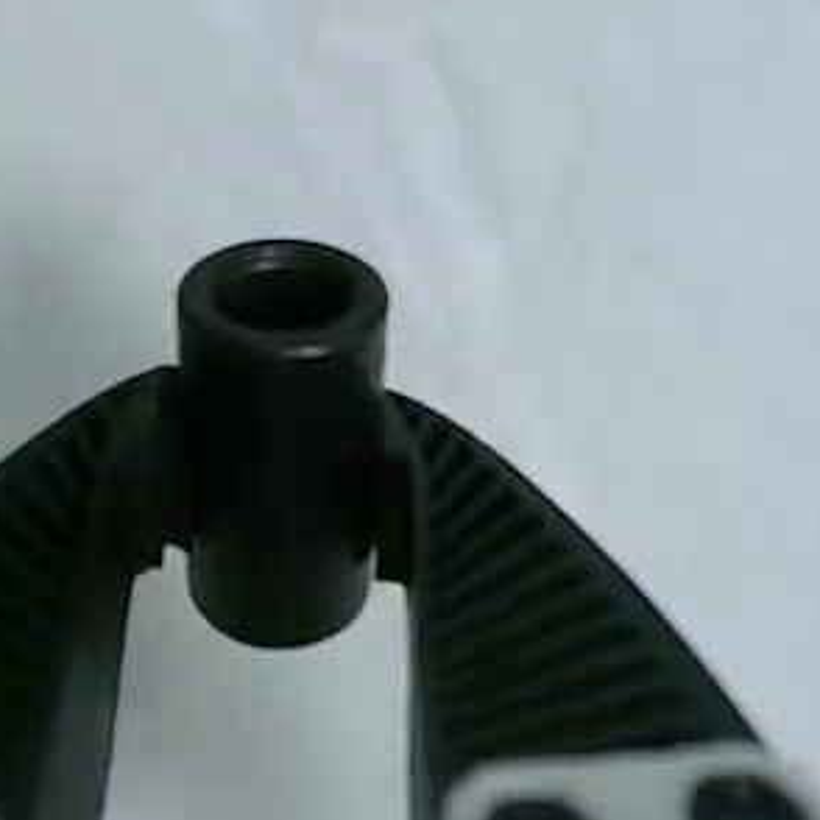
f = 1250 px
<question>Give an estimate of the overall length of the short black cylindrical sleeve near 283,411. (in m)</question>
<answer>Maybe 0.042 meters.</answer>
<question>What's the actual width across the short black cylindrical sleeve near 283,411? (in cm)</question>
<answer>roughly 2.2 centimeters</answer>
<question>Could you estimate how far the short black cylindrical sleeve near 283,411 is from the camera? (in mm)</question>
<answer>About 114 millimeters from the camera.</answer>
